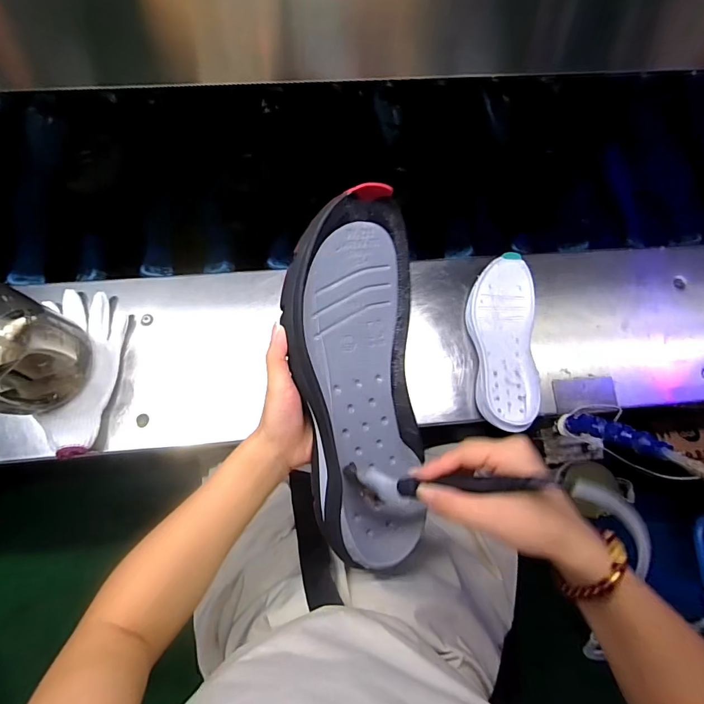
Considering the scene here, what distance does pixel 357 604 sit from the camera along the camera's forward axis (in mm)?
374

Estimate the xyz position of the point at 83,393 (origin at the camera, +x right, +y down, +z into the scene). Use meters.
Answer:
(-0.340, 0.053, 0.542)

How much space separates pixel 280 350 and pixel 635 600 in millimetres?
308

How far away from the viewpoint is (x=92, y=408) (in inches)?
21.07

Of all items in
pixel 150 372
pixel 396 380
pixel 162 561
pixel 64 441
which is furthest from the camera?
pixel 150 372

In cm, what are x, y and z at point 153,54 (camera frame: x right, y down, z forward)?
(-28.3, -42.5, 61.0)

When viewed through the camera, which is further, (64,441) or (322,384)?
(64,441)

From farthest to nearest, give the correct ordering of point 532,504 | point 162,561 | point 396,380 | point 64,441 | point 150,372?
point 150,372 → point 64,441 → point 396,380 → point 162,561 → point 532,504

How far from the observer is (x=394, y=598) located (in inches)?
15.06

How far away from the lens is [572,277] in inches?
24.26

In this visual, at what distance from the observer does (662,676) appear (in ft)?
0.912

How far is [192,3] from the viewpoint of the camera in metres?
0.564

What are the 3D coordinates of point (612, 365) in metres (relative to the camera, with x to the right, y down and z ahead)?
(0.369, 0.019, 0.606)

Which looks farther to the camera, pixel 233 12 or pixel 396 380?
pixel 233 12

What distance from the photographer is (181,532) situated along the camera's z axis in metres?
0.342

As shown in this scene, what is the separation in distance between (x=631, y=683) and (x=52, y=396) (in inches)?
24.56

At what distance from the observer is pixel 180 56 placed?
61.3 cm

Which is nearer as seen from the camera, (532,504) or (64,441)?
(532,504)

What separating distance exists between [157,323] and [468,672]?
53.1cm

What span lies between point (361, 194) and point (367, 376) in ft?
0.517

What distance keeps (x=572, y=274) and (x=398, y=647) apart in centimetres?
53.3

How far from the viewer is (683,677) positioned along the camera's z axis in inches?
10.79

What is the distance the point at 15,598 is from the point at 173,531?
3.851 ft
